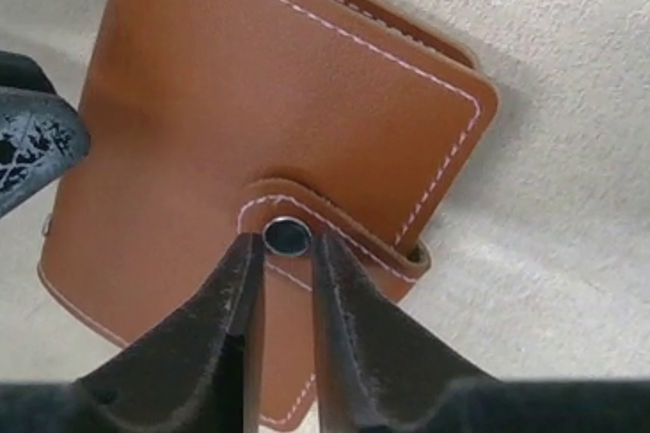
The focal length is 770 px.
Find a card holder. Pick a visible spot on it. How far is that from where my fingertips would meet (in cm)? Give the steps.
Where the fingertips would meet: at (286, 248), depth ≈ 15.0 cm
Card holder: at (283, 103), depth ≈ 14.8 cm
Forward = object depth - fingertip depth = 14.8 - 15.0 = -0.2 cm
Right of the fingertips ≈ -0.1 cm
Down from the fingertips ≈ -2.8 cm
Total distance = √(forward² + right² + down²) = √((-0.2)² + (-0.1)² + (-2.8)²) = 2.8 cm
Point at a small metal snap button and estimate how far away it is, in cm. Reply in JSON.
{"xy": [288, 235], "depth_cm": 15.5}
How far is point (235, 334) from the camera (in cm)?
10.1
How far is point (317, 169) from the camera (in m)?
0.151
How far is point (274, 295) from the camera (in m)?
0.167
